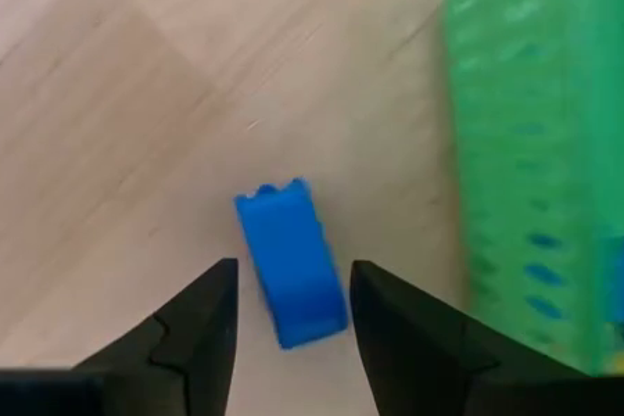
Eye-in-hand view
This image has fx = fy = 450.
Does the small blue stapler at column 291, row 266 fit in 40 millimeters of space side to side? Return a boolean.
true
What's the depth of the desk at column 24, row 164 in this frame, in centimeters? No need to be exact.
11
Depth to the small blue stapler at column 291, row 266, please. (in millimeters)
103
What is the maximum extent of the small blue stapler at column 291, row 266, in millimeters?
40
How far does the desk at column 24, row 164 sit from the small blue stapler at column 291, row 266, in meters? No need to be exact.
0.07
